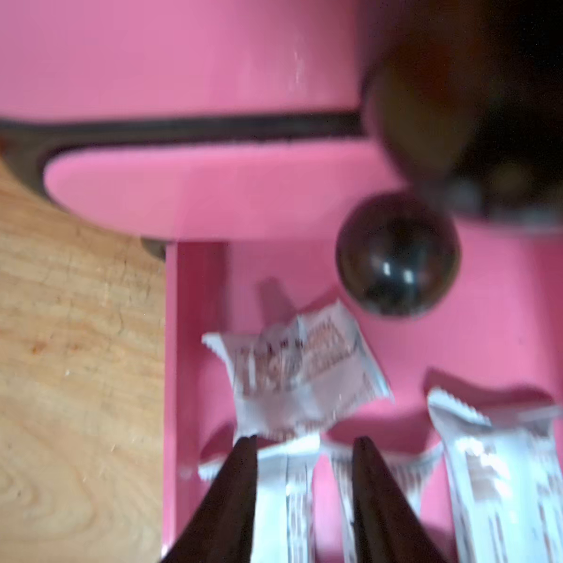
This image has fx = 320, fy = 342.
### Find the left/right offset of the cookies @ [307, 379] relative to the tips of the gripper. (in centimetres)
0.4 centimeters right

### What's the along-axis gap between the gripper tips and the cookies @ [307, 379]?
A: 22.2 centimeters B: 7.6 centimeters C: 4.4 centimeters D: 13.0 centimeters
C: 4.4 centimeters

